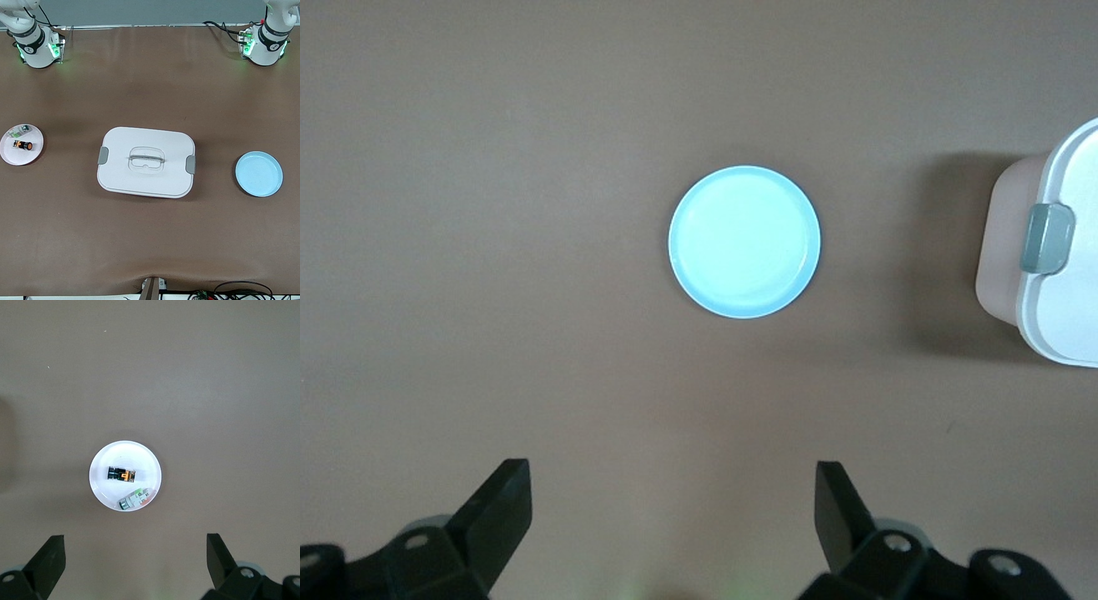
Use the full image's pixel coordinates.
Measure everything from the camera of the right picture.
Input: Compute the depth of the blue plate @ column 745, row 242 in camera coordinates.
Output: 60.2 cm.
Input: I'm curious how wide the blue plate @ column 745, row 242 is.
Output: 18.7 cm.
